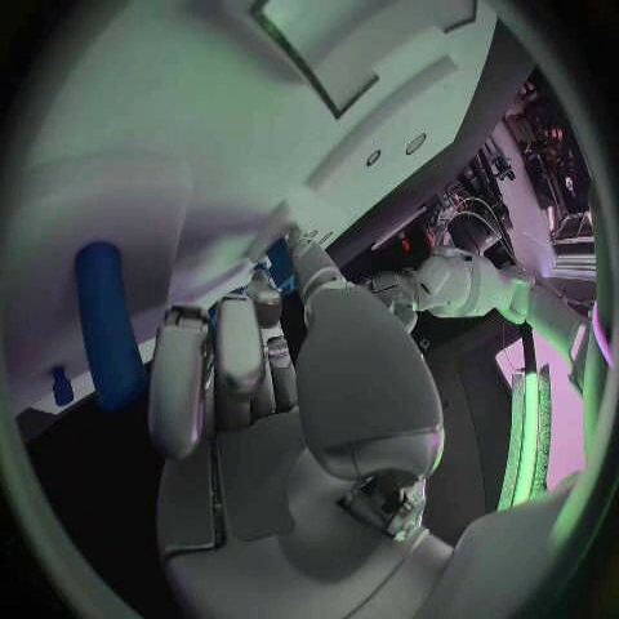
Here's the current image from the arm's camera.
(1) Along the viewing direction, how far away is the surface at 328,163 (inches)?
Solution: The depth is 3.6 inches.
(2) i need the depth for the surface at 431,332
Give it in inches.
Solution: Roughly 93.6 inches from the viewpoint.
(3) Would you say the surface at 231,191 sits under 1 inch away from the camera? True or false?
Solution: false
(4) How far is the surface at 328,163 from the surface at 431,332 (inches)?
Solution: Approximately 122.1 inches.
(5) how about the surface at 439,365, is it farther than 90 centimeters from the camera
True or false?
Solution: true
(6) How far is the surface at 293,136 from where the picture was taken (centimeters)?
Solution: The surface at 293,136 sits about 6.1 centimeters away.
